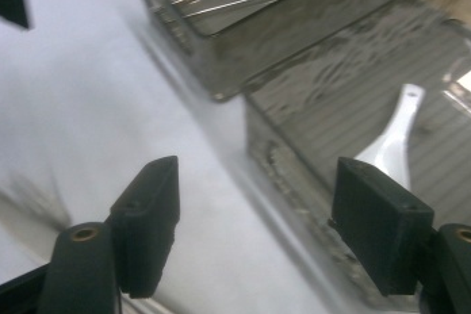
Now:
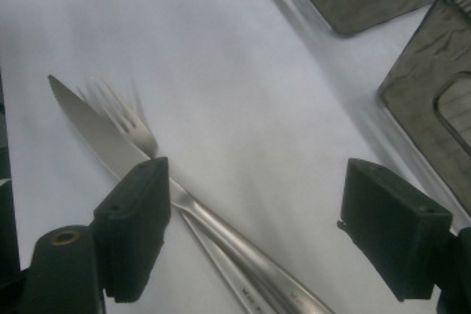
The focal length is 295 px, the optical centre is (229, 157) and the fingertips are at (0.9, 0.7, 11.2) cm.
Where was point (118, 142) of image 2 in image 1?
[32, 225]
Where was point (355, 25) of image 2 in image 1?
[226, 92]
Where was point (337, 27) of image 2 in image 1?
[213, 96]
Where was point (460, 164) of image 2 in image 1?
[303, 203]
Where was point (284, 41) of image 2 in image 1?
[173, 111]
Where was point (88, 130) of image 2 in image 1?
[6, 219]
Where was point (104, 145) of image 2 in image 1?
[21, 229]
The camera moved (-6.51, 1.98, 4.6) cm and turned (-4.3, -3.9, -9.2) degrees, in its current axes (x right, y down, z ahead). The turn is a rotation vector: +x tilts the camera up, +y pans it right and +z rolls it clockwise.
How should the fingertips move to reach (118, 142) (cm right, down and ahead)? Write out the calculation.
Same point in image 1: (32, 225)
Lens distortion: small
Corrected for the turn = (32, 225) rotated by (4.3, 3.9, 9.2) degrees = (55, 171)
Shift in x = 55 - 118 = -63 px
Pixels from centre = 55 - 229 = -174 px
Depth = (focal length * move right - pixels from centre * move ahead) / shift = (295 * (-6.51) - (-174) * 4.6) / (-63) = (-1920.45 - (-800.4)) / (-63) = -1120.05 / (-63) = 17.8 cm
Right of the camera = (x - centre x) * depth / focal length = (118 - 229) * 17.8 / 295 = -6.7 cm
Down from the camera = (y - centre y) * depth / focal length = (142 - 157) * 17.8 / 295 = -0.9 cm
From the fingertips = (right, down, depth) - fingertips = (-6.7, -0.9, 17.8) - (0.9, 0.7, 11.2) = (-7.6, -1.6, 6.6) cm
Between the fingers? no
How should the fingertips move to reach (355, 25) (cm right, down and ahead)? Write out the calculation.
Same point in image 1: (226, 92)
Lens distortion: small
Corrected for the turn = (226, 92) rotated by (4.3, 3.9, 9.2) degrees = (259, 70)
Shift in x = 259 - 355 = -96 px
Pixels from centre = 259 - 229 = 30 px
Depth = (focal length * move right - pixels from centre * move ahead) / shift = (295 * (-6.51) - 30 * 4.6) / (-96) = (-1920.45 - 138) / (-96) = -2058.45 / (-96) = 21.4 cm
Right of the camera = (x - centre x) * depth / focal length = (355 - 229) * 21.4 / 295 = 9.1 cm
Down from the camera = (y - centre y) * depth / focal length = (25 - 157) * 21.4 / 295 = -9.6 cm
From the fingertips = (right, down, depth) - fingertips = (9.1, -9.6, 21.4) - (0.9, 0.7, 11.2) = (8.2, -10.3, 10.2) cm
Between the fingers? no
